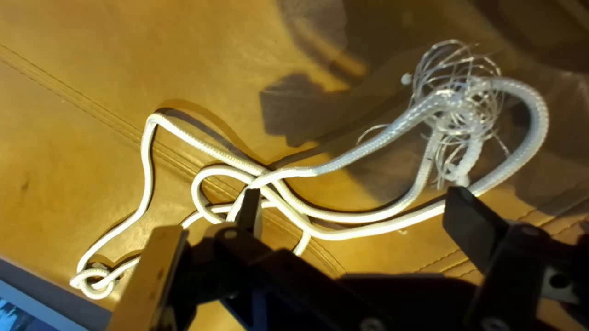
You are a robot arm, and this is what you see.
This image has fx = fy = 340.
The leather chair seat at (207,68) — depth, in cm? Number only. 20.3
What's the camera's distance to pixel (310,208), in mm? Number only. 239
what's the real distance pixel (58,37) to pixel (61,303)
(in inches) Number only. 86.9
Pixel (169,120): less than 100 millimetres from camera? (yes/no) No.
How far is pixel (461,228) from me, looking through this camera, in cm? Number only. 14.4
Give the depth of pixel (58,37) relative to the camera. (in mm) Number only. 216
